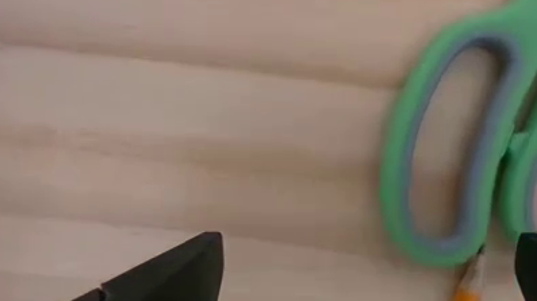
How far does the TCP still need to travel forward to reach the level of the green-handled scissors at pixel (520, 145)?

24mm more.

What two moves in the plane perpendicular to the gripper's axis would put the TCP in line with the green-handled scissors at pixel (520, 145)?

Adjust 42mm to the right and 20mm up.

